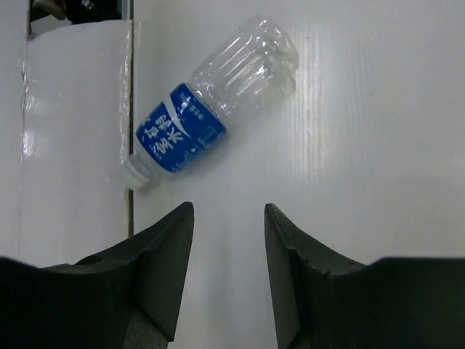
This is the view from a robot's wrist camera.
Depth-wise, along the approach, the bottle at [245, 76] lies in front of the fingers by 7.8 inches.
